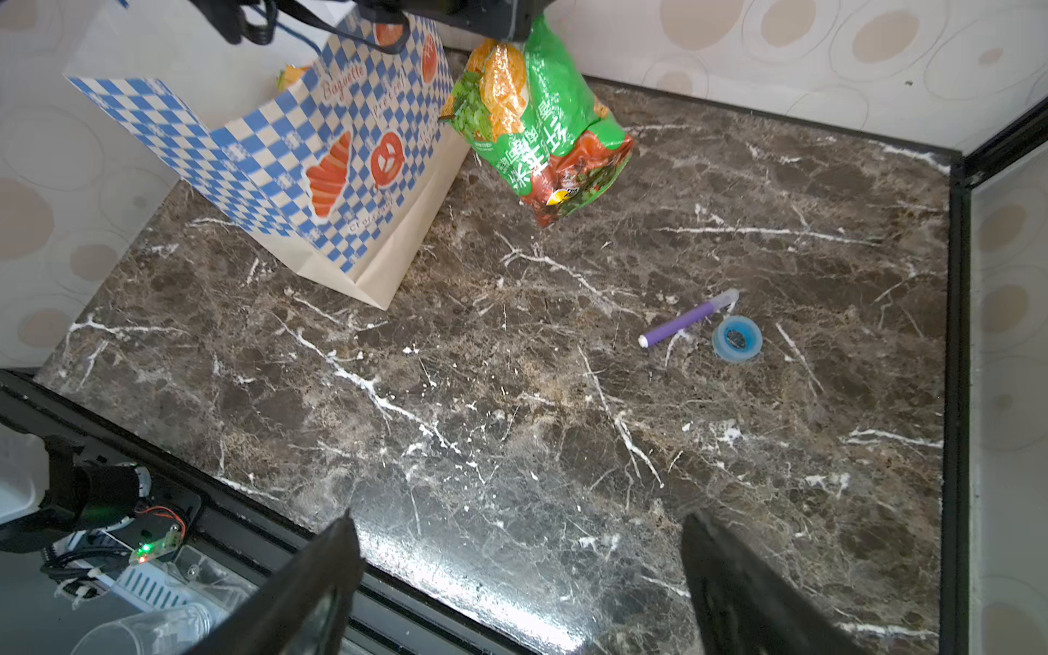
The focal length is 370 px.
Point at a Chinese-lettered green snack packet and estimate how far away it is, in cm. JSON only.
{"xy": [545, 124], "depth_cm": 25.2}
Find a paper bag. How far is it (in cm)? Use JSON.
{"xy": [272, 159], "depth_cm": 27.2}
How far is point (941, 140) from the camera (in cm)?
51.8
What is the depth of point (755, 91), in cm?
55.8
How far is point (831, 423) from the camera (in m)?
0.406
